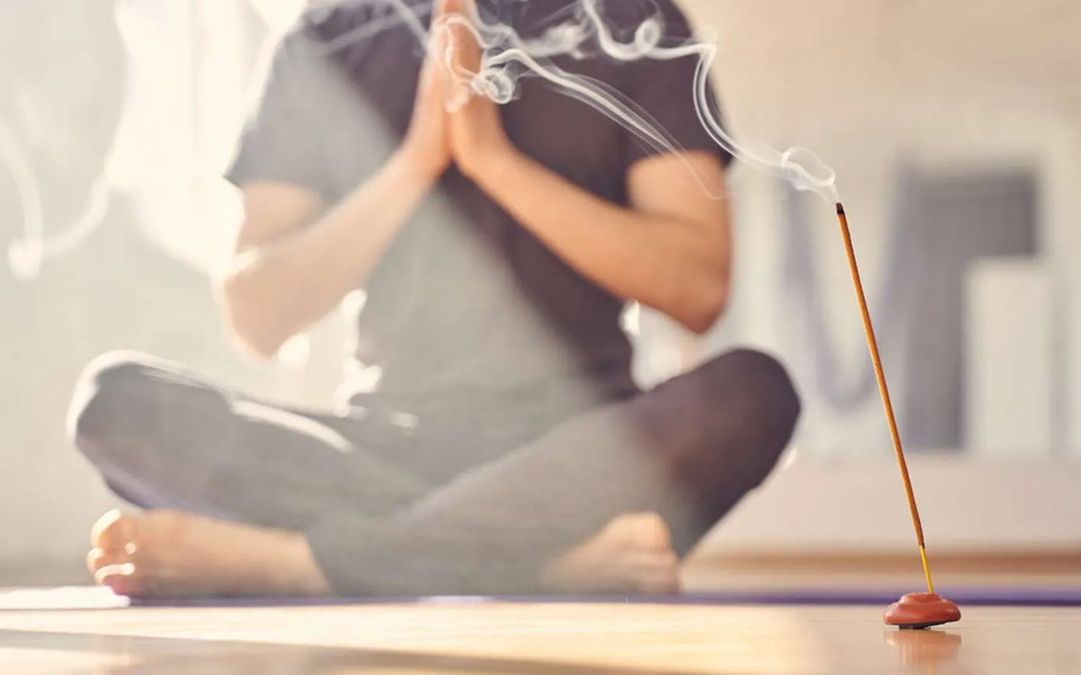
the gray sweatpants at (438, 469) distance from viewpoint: 226 cm.
